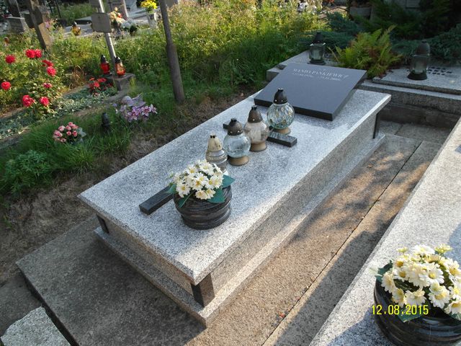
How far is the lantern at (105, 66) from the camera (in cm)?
425.7
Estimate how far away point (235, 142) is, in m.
1.61
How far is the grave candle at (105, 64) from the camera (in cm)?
425.7
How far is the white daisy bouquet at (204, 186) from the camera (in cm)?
141.5
